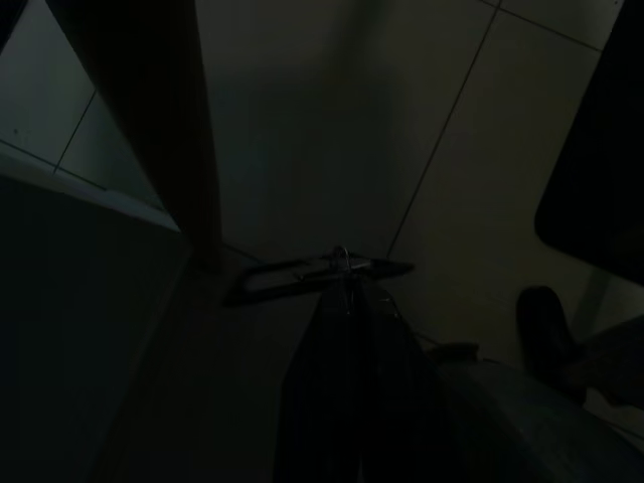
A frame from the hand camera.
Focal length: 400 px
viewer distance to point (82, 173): 0.695 metres
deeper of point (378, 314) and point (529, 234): point (529, 234)
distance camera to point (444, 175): 0.663 metres
